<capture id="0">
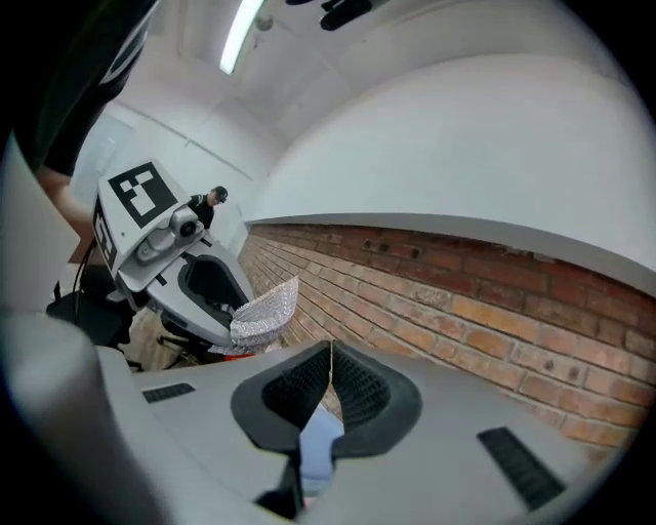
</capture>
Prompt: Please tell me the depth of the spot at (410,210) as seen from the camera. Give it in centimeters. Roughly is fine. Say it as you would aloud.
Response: Thirty-seven centimetres.

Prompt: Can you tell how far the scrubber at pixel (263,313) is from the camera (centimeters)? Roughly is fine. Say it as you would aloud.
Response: Thirteen centimetres.

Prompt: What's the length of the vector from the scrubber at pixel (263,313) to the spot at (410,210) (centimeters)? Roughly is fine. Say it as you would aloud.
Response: Forty centimetres.

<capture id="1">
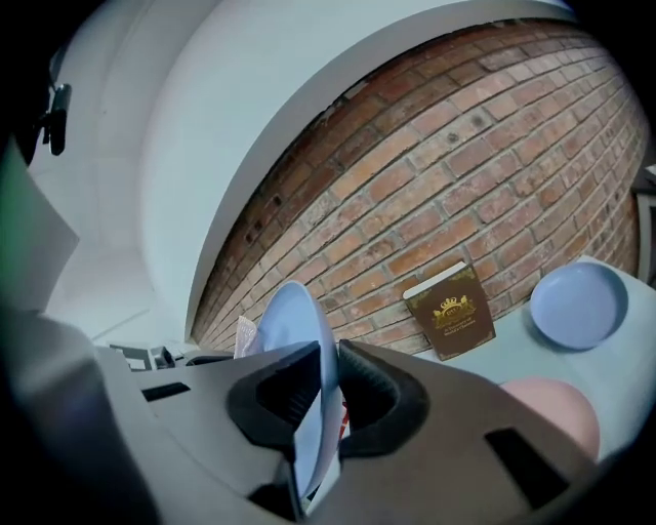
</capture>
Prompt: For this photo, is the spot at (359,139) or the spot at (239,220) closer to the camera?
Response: The spot at (359,139).

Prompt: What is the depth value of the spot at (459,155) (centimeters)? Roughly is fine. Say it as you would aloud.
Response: Twenty-four centimetres.

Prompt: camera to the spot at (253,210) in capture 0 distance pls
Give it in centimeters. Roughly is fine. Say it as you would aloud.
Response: One hundred eighty-two centimetres.

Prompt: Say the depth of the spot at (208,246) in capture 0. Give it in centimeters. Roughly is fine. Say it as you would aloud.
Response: Fifteen centimetres.

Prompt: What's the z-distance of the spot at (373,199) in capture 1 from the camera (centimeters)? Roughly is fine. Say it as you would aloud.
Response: Thirty-four centimetres.

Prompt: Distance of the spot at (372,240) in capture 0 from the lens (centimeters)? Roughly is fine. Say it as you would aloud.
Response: Sixty centimetres.

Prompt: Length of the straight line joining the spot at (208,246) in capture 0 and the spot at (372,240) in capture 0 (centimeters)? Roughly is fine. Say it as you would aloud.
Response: Fifty-four centimetres.

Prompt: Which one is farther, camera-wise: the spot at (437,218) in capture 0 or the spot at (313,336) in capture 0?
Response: The spot at (313,336) in capture 0.

